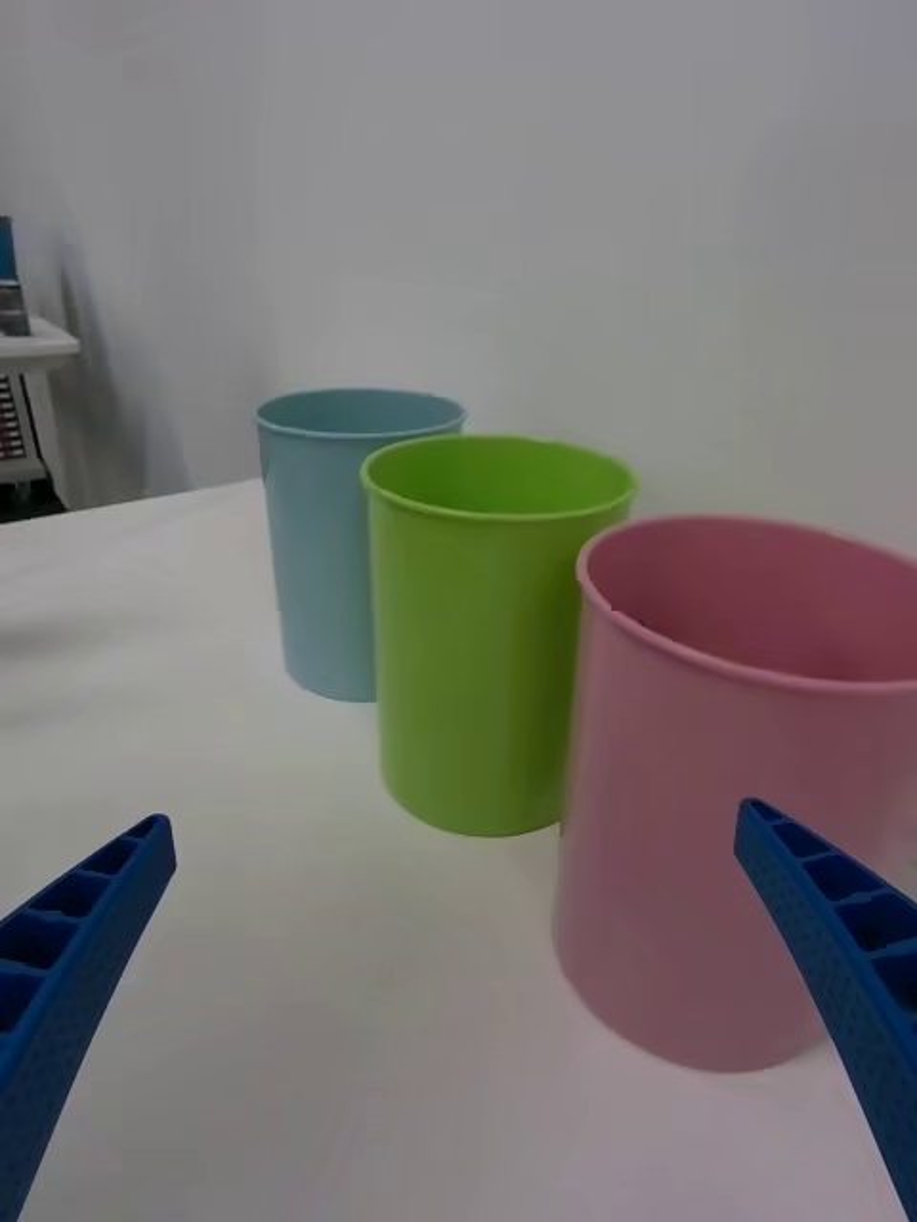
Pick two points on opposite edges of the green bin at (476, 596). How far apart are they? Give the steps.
True size ≈ 26.6 cm
Opposite edges: (498, 438), (498, 835)
Size in the image = 835 - 438 = 397 px
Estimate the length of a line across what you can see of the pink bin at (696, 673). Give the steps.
True size ≈ 26.5 cm
Opposite edges: (722, 1070), (756, 519)
Size in the image = sqrt((756 - 722)^2 + (1070 - 519)^2) = 552 px
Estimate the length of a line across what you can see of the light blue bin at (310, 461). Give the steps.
True size ≈ 23.8 cm
Opposite edges: (283, 653), (369, 390)
Size in the image = sqrt((369 - 283)^2 + (653 - 390)^2) = 277 px
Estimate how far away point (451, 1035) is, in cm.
36.3
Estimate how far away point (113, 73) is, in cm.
130.7
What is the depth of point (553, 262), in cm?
63.3
